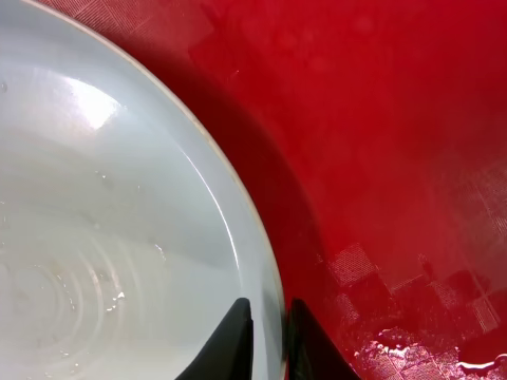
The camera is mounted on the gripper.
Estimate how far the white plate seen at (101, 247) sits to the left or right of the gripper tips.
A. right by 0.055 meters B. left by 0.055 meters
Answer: B
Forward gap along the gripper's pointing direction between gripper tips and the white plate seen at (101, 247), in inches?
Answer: 0.8 inches
